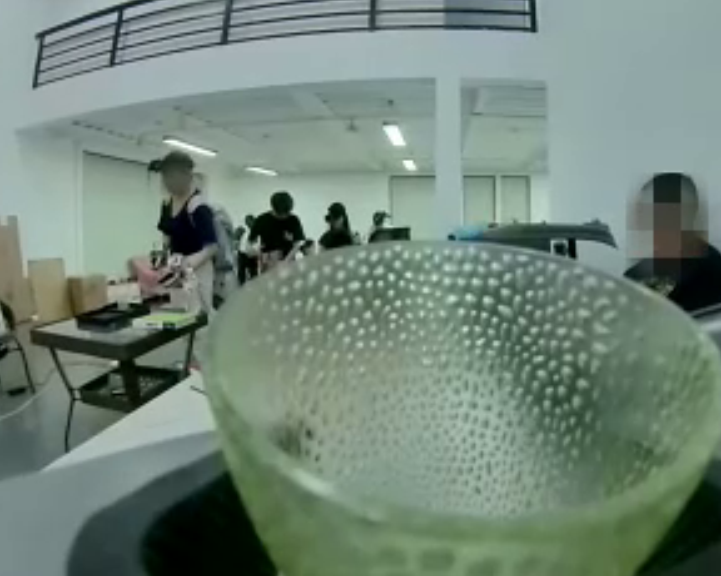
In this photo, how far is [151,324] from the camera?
1.65 metres

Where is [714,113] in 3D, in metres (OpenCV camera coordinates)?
(1.128, -0.547, 0.804)

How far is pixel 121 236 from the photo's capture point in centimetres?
596.1

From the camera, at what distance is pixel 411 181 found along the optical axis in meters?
6.61

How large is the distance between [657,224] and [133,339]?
6.478ft

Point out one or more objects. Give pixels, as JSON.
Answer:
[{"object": "cup", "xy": [469, 442]}]

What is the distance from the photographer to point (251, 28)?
129.60 inches

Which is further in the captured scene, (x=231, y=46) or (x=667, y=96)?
(x=231, y=46)

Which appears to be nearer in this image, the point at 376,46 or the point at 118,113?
the point at 376,46

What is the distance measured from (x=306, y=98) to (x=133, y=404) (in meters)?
3.28

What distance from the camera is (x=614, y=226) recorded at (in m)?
1.64

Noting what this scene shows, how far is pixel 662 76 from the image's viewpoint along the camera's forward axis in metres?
1.06

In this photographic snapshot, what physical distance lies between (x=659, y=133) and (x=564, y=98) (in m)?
1.35

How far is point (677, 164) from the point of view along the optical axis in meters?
1.06

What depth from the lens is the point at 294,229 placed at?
3.80 m

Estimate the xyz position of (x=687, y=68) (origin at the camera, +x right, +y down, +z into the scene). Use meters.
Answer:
(1.155, -0.783, 0.899)

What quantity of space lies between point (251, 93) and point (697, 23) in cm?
355.1

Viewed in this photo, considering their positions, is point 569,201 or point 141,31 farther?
point 141,31
